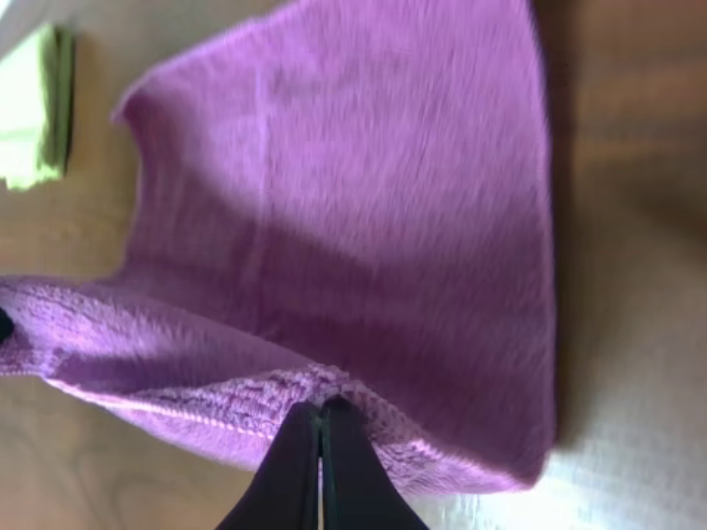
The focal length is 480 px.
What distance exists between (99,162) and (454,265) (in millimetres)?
361

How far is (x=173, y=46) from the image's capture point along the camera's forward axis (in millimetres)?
323

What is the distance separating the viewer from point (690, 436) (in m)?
0.135

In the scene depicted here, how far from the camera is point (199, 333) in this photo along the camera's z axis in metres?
0.173

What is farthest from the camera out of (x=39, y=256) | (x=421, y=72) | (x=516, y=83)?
(x=39, y=256)

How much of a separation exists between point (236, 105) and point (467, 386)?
19.2 cm

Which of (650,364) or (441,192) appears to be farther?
(441,192)

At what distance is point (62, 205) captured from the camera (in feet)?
1.548

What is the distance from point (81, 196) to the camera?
1.433 feet

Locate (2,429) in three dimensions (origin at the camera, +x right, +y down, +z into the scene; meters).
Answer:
(-0.491, 0.230, 0.624)

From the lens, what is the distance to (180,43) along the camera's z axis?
0.317m

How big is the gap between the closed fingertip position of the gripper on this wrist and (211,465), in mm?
222

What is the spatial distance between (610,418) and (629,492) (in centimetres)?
2.1

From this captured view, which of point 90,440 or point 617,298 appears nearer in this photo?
point 617,298

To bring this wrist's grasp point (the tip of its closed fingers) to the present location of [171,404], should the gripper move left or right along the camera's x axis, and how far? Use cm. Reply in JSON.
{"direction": "left", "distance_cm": 6.2}

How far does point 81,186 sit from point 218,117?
0.806 feet

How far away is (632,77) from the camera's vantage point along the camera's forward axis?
0.475ft

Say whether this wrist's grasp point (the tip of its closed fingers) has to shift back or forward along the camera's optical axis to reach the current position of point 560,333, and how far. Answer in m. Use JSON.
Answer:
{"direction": "forward", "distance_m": 0.062}

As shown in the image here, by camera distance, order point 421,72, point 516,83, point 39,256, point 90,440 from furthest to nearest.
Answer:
point 39,256 > point 90,440 > point 421,72 > point 516,83

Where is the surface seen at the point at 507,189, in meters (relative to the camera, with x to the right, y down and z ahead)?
(0.052, -0.026, 0.167)

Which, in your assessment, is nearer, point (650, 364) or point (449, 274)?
point (650, 364)

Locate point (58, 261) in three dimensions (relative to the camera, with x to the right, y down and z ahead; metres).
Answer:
(-0.312, -0.004, 0.479)

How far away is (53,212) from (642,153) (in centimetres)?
53.5

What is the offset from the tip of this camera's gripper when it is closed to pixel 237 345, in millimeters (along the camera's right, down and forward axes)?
(-33, -6, 72)

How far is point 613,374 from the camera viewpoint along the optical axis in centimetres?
14.7

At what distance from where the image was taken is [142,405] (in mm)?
189

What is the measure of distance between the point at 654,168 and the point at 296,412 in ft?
0.401
